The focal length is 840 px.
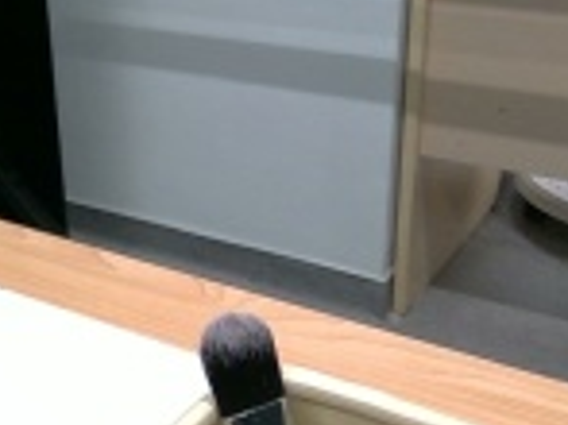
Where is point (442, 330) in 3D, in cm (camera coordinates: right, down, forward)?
(29.7, 22.5, 159.0)

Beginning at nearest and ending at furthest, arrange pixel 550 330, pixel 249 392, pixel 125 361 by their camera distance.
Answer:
pixel 249 392 < pixel 125 361 < pixel 550 330

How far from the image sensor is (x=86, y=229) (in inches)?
74.84

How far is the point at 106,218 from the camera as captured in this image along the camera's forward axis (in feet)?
6.208

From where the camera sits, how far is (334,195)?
62.12 inches

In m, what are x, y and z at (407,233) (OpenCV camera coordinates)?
(0.221, 0.042, 1.542)

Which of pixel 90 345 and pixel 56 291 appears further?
pixel 56 291

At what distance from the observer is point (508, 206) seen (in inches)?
82.09

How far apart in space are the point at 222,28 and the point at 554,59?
0.591m

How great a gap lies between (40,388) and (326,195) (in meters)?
1.219

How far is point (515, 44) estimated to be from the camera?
1.332 meters

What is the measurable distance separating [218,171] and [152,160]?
168 millimetres

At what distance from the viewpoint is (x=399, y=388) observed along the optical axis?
412mm

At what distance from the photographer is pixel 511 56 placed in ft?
4.411

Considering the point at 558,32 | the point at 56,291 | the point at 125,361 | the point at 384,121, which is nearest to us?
the point at 125,361

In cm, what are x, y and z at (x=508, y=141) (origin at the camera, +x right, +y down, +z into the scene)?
(36.2, -11.2, 141.1)

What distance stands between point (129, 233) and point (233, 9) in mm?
566

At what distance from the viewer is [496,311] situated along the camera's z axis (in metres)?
1.659

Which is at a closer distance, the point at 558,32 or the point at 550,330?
the point at 558,32

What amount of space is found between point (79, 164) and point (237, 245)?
0.439 m

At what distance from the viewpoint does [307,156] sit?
62.10 inches

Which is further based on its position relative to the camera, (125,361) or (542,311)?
(542,311)

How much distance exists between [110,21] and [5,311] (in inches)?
53.03
